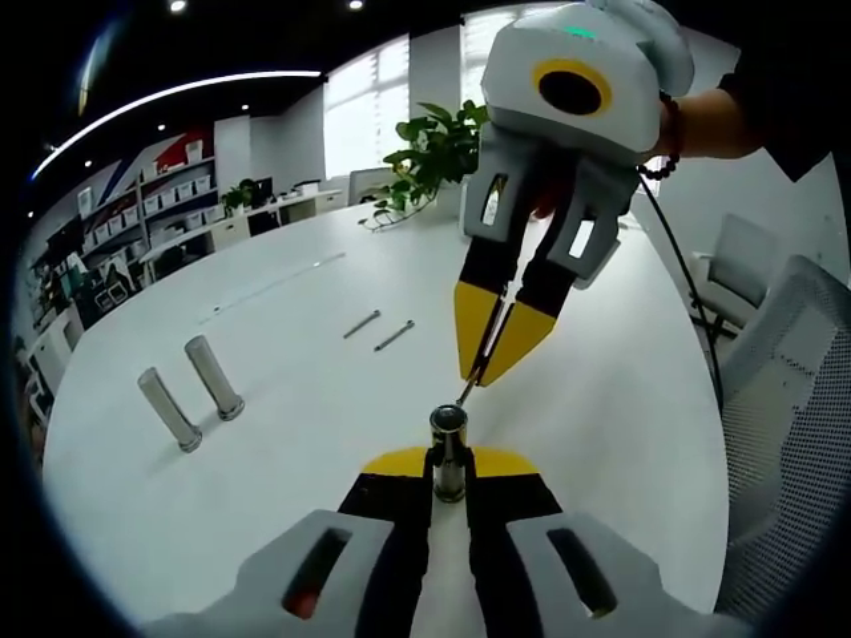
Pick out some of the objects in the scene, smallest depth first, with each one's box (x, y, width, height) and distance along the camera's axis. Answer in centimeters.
green potted plant: [371, 100, 117, 130]; 64.0 cm
gray mesh office chair: [348, 167, 47, 39]; 185.3 cm
green potted plant: [221, 179, 33, 36]; 233.4 cm

